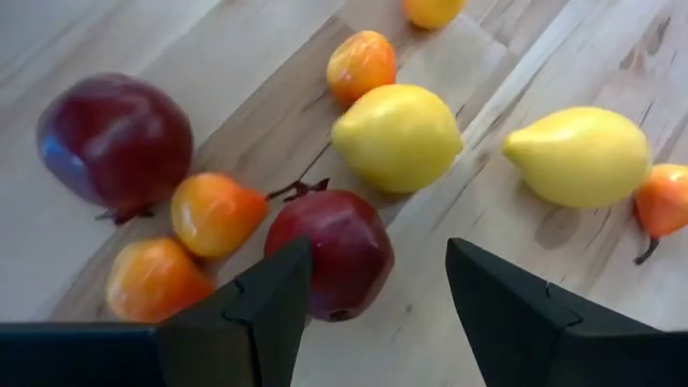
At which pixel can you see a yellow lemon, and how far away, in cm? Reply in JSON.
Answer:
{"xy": [397, 137], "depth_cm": 12.8}

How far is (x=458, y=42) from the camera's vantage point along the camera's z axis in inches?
7.02

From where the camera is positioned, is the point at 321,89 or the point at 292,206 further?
the point at 321,89

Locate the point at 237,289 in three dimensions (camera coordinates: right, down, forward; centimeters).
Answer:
(-2.2, 1.9, 7.1)

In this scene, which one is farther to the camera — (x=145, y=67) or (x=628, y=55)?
(x=628, y=55)

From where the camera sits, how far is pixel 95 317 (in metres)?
0.138

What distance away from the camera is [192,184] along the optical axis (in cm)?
12.9

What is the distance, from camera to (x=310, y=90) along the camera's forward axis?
6.45 inches

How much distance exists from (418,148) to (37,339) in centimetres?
11.5

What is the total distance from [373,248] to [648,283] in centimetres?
15.5

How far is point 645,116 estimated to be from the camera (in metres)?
0.186

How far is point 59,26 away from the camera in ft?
0.503

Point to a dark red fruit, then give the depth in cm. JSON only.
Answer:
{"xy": [334, 253], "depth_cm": 11.0}

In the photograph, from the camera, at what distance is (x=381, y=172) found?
132mm

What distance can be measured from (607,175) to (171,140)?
169 mm

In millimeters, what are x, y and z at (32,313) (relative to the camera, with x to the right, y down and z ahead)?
(-123, 46, 135)

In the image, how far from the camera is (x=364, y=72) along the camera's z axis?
0.143 meters

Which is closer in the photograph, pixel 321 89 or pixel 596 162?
pixel 596 162

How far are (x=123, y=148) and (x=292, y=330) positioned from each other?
0.266ft
